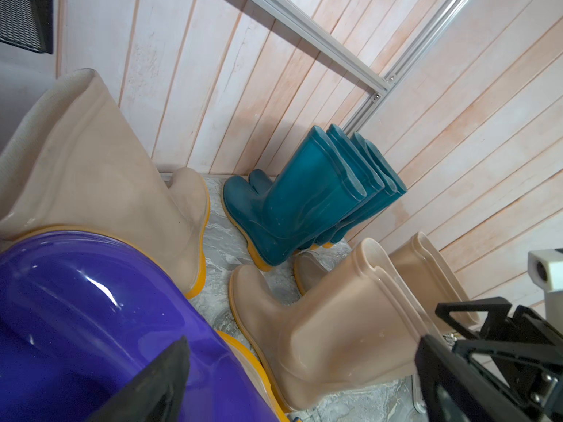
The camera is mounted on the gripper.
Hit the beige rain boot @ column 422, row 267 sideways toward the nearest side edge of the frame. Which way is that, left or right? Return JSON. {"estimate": "right"}
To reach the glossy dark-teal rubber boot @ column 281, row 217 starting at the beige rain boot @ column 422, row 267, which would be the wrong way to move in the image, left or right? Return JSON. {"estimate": "right"}
